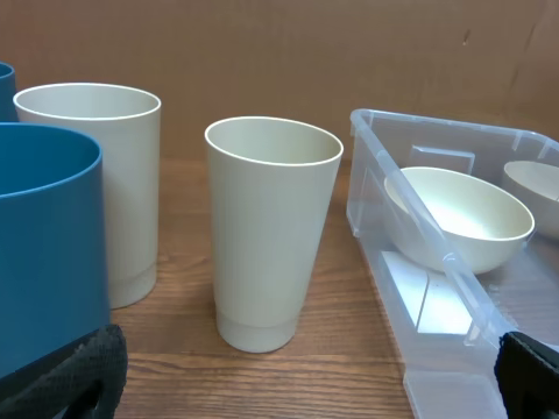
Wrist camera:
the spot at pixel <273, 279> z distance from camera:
26.0 cm.
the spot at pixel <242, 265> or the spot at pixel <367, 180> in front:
The spot at pixel <242, 265>.
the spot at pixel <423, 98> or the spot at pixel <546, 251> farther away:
The spot at pixel <423, 98>.
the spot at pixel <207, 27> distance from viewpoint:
52.0 cm.
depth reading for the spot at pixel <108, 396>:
9.1 cm.
